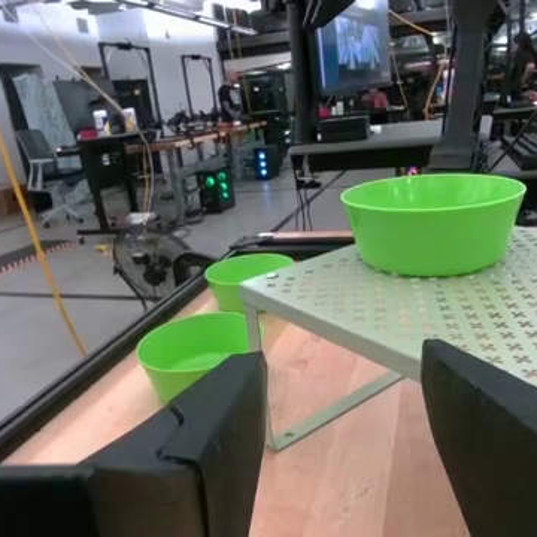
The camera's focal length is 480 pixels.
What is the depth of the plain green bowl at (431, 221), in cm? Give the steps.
Actual size ≈ 10.0 cm
Edge pixels: (351, 225), (513, 225)
Apparent size = 513 - 351 = 162 px
Distance = focal length × actual size / apparent size = 480 × 10.0 / 162 = 29.6 cm
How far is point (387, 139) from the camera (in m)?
1.09
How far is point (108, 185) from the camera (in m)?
4.14
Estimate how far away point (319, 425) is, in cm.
38.0
